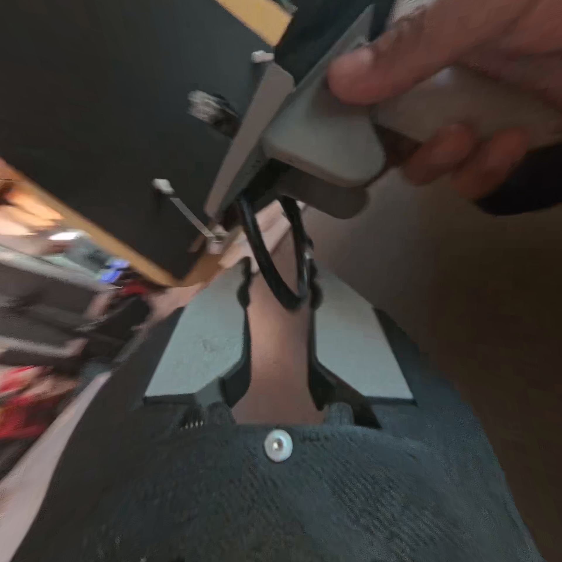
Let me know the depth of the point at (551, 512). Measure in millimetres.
94 mm
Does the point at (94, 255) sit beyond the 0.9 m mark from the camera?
Yes
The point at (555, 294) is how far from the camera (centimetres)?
12.4 cm
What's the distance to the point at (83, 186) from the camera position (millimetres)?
252 mm
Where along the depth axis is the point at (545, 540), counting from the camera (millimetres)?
92 mm
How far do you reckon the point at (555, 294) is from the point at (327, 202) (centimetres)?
12.9 cm
